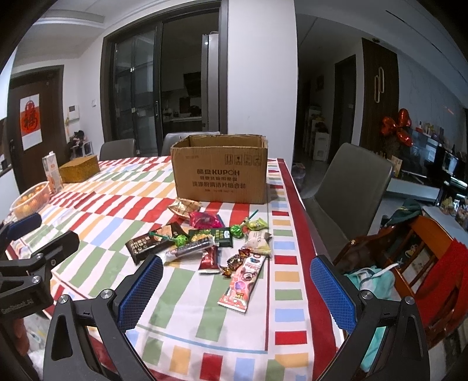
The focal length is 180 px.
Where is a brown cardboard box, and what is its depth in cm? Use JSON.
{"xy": [223, 168], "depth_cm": 41.5}
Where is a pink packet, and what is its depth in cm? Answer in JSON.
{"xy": [236, 298], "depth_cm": 22.3}
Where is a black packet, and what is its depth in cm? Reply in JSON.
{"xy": [140, 246], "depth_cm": 29.8}
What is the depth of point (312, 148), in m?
3.421
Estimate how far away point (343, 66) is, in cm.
209.2
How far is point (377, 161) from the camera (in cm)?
53.7
